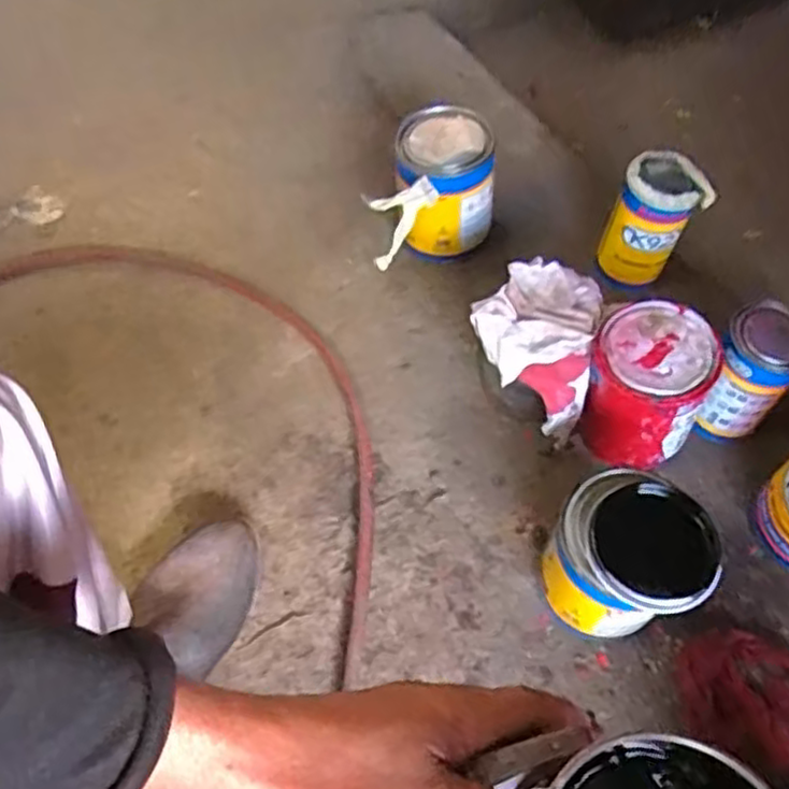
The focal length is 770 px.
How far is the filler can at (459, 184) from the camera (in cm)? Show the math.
Opposite edges: (444, 103), (444, 258)
Physical size ≈ 17.1 cm
Size in the image = 258 - 103 = 155 px
Depth = focal length * physical size / size in the image = 770 * 17.1 / 155 = 84.9 cm
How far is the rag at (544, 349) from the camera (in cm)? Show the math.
Opposite edges: (557, 261), (557, 442)
Physical size ≈ 16.6 cm
Size in the image = 442 - 261 = 181 px
Depth = focal length * physical size / size in the image = 770 * 16.6 / 181 = 70.6 cm
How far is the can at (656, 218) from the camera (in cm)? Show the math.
Opposite edges: (690, 158), (602, 274)
Physical size ≈ 15.2 cm
Size in the image = sqrt((690 - 602)^2 + (274 - 158)^2) = 146 px
Depth = focal length * physical size / size in the image = 770 * 15.2 / 146 = 80.2 cm
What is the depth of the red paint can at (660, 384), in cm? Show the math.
Opposite edges: (653, 298), (652, 468)
Physical size ≈ 15.4 cm
Size in the image = sqrt((653 - 652)^2 + (468 - 298)^2) = 170 px
Depth = focal length * physical size / size in the image = 770 * 15.4 / 170 = 69.8 cm
